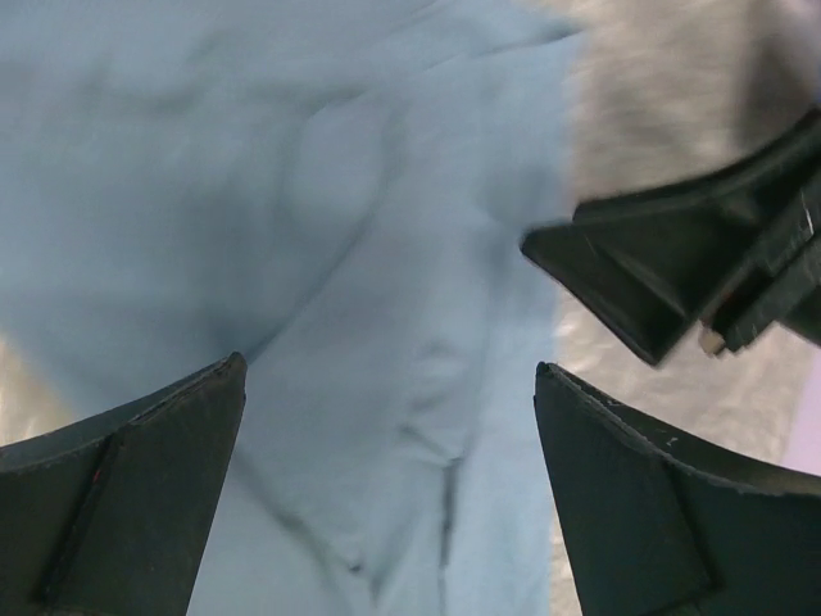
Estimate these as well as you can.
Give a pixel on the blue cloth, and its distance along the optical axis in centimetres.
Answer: (x=321, y=257), 24.6 centimeters
